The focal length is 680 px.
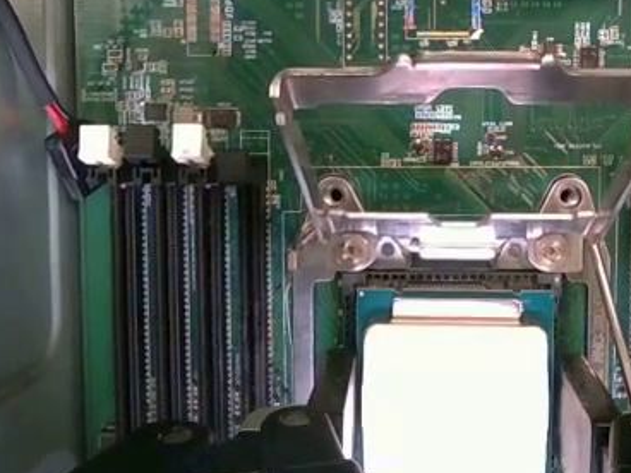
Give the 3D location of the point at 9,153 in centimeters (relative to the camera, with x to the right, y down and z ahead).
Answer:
(-6.5, -1.8, 15.2)

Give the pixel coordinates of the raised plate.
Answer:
(472, 84)

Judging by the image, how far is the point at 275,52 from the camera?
0.163 meters

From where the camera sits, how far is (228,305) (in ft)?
0.559

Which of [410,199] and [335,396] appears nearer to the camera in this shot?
[335,396]

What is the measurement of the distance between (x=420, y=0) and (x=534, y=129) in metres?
0.041

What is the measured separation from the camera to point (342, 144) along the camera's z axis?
0.163m

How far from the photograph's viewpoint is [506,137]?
0.157 m

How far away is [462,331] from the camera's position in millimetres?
150

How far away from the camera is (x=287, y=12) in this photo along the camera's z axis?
0.529 feet

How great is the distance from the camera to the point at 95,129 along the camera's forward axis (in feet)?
0.500

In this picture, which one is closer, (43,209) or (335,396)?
(335,396)

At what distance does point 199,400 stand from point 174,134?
67mm

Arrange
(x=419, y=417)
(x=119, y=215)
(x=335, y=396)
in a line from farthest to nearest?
(x=119, y=215), (x=419, y=417), (x=335, y=396)

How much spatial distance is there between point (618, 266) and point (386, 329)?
0.058 meters

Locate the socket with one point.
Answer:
[575, 451]

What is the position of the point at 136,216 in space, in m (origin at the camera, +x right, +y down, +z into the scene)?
(-0.043, -0.005, 0.169)

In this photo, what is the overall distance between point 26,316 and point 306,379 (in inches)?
2.56

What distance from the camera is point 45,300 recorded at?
0.553ft
